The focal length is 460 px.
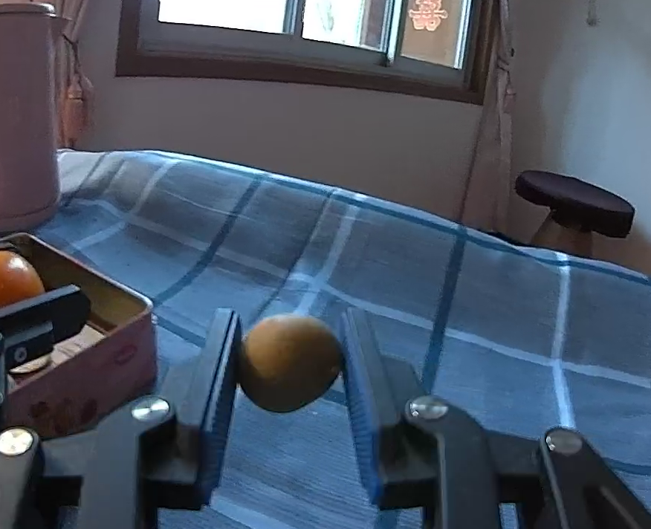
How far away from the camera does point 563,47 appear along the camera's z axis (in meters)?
2.062

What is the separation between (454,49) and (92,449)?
246.6 cm

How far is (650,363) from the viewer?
0.315 m

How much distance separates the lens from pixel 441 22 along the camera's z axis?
198.9 centimetres

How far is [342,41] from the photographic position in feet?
5.347

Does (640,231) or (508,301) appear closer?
(508,301)

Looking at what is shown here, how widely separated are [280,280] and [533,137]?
7.999 ft

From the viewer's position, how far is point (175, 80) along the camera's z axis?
1154 mm

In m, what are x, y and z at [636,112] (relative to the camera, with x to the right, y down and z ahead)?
(1.643, -0.717, 1.863)

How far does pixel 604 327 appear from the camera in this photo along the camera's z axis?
1.109 feet

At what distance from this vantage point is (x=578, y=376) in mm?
313

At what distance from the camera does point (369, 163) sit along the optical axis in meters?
1.846

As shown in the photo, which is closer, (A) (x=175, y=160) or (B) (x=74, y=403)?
(B) (x=74, y=403)

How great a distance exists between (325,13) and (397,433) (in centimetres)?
172.7

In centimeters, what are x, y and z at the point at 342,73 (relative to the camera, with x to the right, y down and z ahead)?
(7.2, -69.0, 154.9)

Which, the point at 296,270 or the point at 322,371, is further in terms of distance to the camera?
the point at 296,270

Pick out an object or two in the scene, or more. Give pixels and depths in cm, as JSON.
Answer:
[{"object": "small yellow-brown fruit", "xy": [291, 362], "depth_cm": 10.5}, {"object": "box", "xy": [93, 383], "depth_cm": 20.6}]

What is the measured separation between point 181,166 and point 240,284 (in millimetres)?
175
